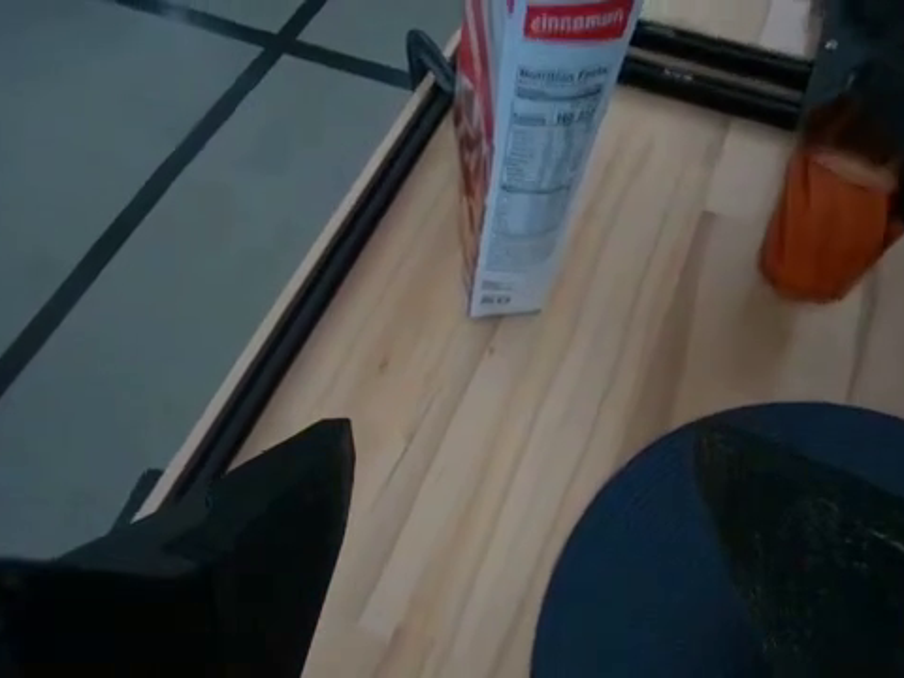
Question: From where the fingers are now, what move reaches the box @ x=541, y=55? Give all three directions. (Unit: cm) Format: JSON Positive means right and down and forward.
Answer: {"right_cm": 1.5, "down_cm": -8.3, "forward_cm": 18.5}

